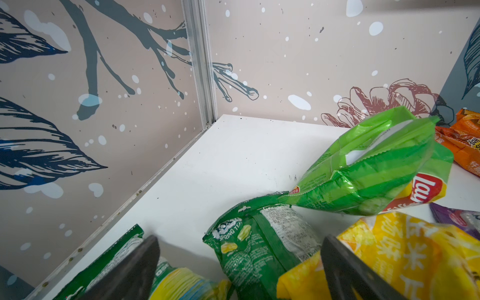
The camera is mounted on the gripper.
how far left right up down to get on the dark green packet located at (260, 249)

right by 0.021 m, down by 0.065 m

